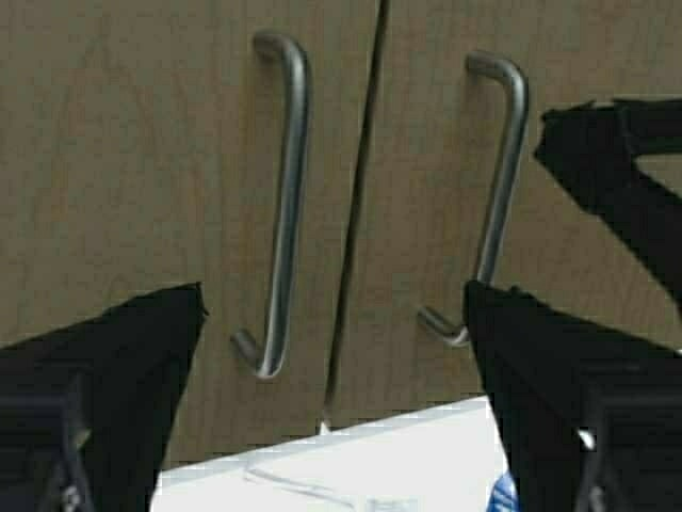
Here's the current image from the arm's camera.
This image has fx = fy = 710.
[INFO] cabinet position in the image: (362, 160)
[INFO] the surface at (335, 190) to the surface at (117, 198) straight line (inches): 3
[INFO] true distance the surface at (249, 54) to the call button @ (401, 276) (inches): not found
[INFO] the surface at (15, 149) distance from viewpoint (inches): 7
